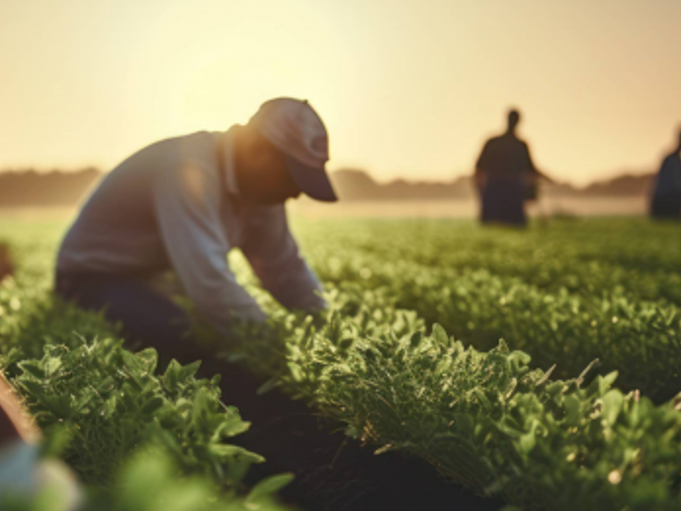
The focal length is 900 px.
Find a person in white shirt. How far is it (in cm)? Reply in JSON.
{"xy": [200, 228], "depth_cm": 220.6}
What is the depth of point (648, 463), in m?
1.152
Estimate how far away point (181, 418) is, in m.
1.244
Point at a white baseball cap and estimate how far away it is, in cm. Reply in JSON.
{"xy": [298, 143], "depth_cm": 208.3}
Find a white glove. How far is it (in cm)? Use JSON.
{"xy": [12, 482], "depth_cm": 77.3}
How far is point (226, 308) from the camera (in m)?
2.115
